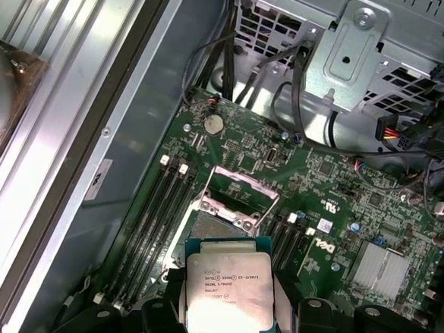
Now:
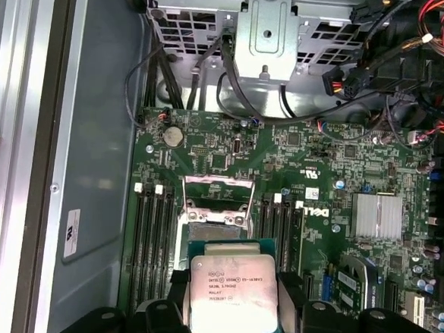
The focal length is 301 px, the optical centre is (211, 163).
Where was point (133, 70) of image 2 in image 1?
[200, 48]
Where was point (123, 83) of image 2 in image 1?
[188, 56]
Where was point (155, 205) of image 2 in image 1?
[173, 182]
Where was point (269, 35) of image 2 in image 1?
[347, 61]
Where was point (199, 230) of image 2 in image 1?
[206, 220]
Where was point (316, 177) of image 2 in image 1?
[334, 211]
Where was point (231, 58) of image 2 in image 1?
[301, 70]
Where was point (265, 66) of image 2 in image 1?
[332, 89]
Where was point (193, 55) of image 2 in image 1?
[259, 55]
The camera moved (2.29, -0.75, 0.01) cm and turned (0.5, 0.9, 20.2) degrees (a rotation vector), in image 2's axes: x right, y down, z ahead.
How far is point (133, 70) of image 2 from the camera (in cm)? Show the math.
Same point in image 1: (200, 48)
Lens distortion: small
With the camera's turn undone = (200, 48) rotated by (-0.5, -0.9, -20.2) degrees = (157, 62)
Shift in x = 157 - 133 = 24 px
Pixels from centre = 157 - 211 = -54 px
Depth = (focal length * move right - pixels from centre * move ahead) / shift = (301 * 2.29 - (-54) * 0.01) / 24 = (689.29 - (-0.54)) / 24 = 689.83 / 24 = 28.7 cm
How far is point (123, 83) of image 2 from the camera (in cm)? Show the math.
Same point in image 1: (188, 56)
Lens distortion: small
With the camera's turn undone = (188, 56) rotated by (-0.5, -0.9, -20.2) degrees = (148, 74)
Shift in x = 148 - 123 = 25 px
Pixels from centre = 148 - 211 = -63 px
Depth = (focal length * move right - pixels from centre * move ahead) / shift = (301 * 2.29 - (-63) * 0.01) / 25 = (689.29 - (-0.63)) / 25 = 689.92 / 25 = 27.6 cm
